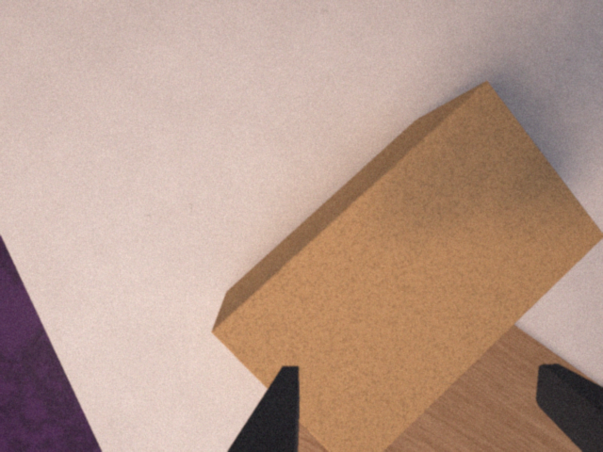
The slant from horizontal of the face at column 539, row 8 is 0 deg.
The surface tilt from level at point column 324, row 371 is 0 deg.
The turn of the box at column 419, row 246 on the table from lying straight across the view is 42 deg.
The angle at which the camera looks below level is 82 deg.
